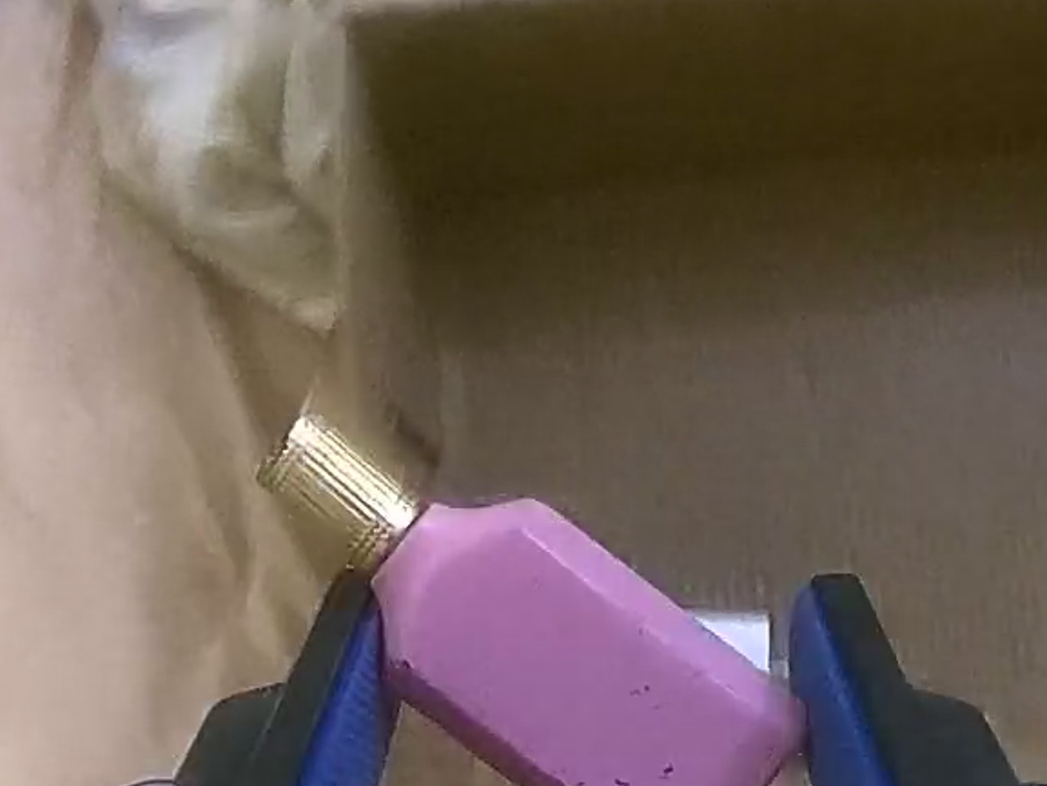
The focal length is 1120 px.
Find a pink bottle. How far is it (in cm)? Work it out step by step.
Location: (521, 630)
Edge pixels: (441, 725), (584, 534)
Size in the image = √((584 − 441)² + (725 − 534)²) = 239 px
True size ≈ 2.4 cm
Distance from the camera = focal length × true size / size in the image = 1120 × 2.4 / 239 = 11.2 cm
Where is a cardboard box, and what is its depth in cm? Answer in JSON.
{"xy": [895, 140], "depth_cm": 32.6}
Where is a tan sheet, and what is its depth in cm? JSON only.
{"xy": [48, 402], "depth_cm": 33.7}
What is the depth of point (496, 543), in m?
0.108
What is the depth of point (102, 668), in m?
0.293
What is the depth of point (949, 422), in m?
0.315
